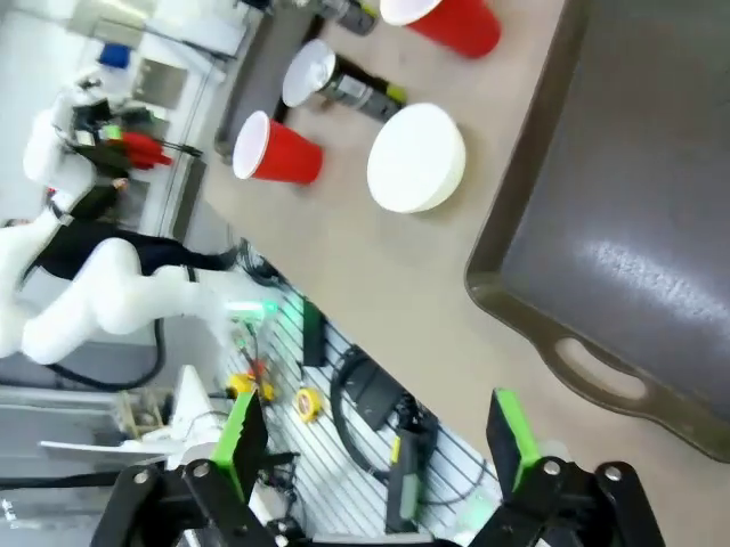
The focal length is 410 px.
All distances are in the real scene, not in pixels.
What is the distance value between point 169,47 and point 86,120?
128.43 inches

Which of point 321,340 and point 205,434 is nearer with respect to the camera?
point 321,340

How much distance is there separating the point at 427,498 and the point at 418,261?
371mm

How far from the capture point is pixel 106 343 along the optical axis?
427.0 centimetres

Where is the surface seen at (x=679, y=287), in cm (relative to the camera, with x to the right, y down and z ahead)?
(22.7, 0.4, 23.9)

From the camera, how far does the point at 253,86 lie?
0.85 meters

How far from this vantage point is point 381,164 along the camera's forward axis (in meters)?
0.42

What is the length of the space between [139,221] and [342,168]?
4.04m

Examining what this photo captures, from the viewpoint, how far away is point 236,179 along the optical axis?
852 mm

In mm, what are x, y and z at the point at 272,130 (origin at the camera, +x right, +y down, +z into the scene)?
(-126, -203, 519)

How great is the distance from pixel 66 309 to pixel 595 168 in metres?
0.91

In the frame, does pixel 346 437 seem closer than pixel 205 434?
Yes

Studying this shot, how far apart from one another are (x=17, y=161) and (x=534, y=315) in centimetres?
415.8

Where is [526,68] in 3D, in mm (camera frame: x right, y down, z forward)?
(159, -212, 351)

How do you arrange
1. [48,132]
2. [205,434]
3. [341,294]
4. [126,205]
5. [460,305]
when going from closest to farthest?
1. [460,305]
2. [341,294]
3. [48,132]
4. [205,434]
5. [126,205]

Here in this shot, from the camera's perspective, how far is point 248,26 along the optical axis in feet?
10.99

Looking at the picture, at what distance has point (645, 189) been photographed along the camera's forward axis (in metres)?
0.26

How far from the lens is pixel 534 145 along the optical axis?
329mm

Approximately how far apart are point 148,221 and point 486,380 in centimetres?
427.8

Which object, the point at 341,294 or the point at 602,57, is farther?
the point at 341,294

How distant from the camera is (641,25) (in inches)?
10.09

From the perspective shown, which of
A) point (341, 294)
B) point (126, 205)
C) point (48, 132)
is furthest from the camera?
point (126, 205)

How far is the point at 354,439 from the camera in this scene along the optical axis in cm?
69.4
